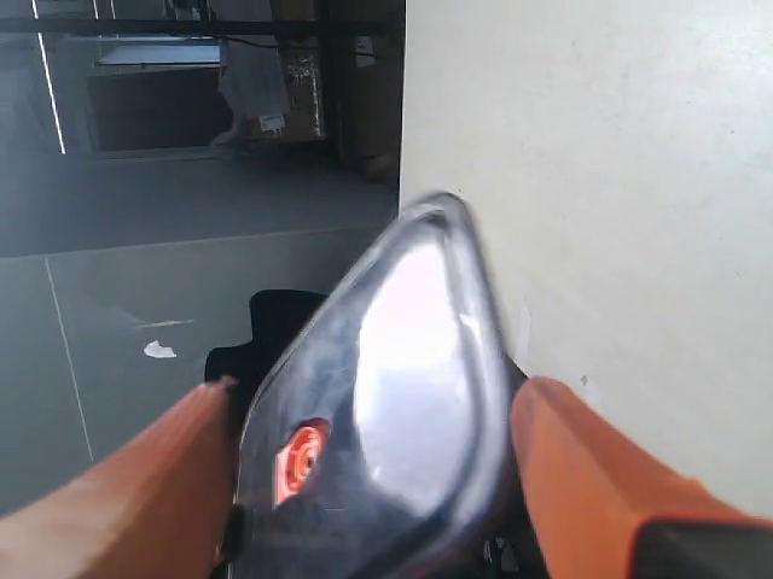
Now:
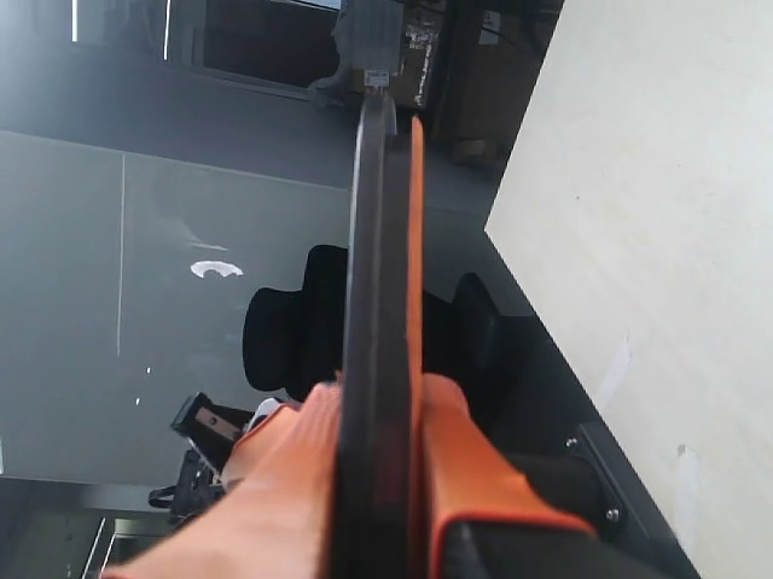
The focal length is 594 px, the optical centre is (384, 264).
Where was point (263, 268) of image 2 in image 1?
[211, 329]
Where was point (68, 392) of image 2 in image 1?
hidden
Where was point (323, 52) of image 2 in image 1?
[216, 108]
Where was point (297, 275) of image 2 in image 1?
[245, 327]
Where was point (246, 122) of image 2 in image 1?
[158, 194]
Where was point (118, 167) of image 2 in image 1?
[43, 271]
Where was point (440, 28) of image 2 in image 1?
[318, 61]
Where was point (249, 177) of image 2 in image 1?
[174, 247]
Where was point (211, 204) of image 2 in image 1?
[144, 282]
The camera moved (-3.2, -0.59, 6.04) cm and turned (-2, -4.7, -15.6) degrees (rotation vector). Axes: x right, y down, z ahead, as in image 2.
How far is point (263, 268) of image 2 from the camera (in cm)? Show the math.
In image 1: (211, 329)
Lens distortion: small
Corrected for the turn = (211, 329) rotated by (2, 4.7, 15.6) degrees = (254, 266)
Shift in x = 254 - 263 = -9 px, too small to triangulate
Estimated depth: about 161.0 cm
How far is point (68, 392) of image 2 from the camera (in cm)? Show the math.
In image 1: hidden, so can't triangulate
Estimated depth: about 170.7 cm
